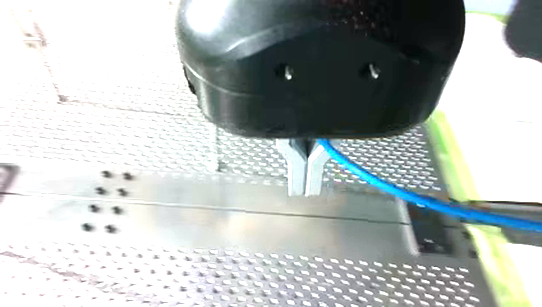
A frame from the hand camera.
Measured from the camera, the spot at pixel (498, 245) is 56 centimetres away.
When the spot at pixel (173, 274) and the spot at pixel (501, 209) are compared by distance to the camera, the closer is the spot at pixel (173, 274).
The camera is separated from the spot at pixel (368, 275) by 51 centimetres.
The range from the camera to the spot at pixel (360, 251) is 53 centimetres.
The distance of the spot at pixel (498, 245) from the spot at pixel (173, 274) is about 46 centimetres.
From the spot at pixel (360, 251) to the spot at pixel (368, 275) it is 4 centimetres.
